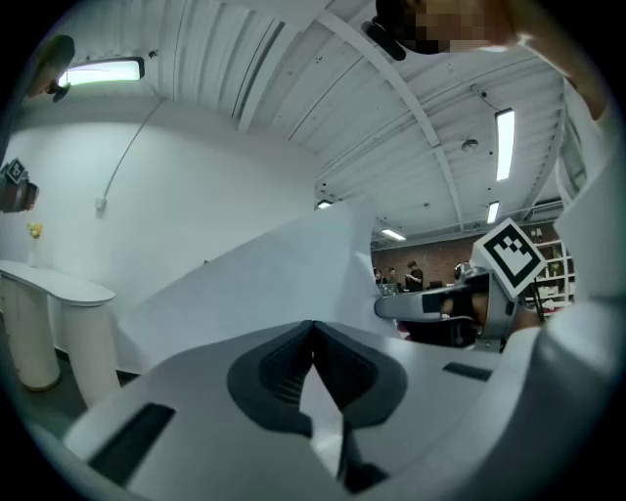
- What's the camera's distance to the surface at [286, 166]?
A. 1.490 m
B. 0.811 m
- A
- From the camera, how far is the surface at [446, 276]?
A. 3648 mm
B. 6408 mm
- A
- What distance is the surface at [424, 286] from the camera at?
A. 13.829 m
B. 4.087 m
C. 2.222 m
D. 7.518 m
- B
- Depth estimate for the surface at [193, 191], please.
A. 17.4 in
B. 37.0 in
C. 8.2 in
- B
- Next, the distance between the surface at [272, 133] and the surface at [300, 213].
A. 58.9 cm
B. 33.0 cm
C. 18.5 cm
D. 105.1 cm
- D
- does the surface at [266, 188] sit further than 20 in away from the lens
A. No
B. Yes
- B
